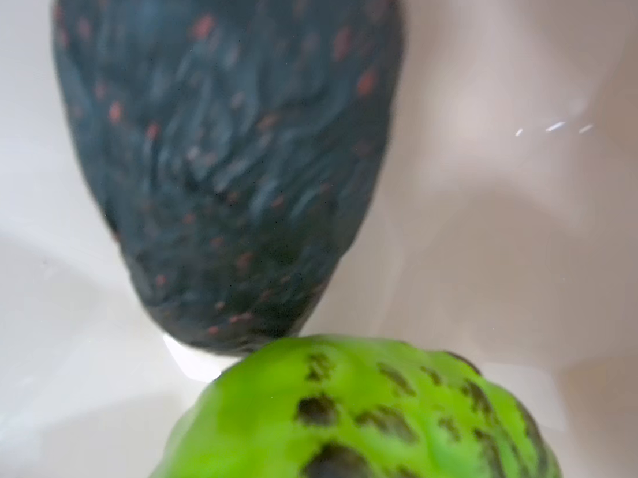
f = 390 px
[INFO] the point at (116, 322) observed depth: 117 mm
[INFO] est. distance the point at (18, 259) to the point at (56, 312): 16 mm
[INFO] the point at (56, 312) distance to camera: 114 mm
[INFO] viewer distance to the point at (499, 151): 107 mm
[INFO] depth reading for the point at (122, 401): 121 mm
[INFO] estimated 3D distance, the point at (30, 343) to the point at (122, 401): 29 mm
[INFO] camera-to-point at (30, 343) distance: 115 mm
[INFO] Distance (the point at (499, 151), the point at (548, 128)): 15 mm
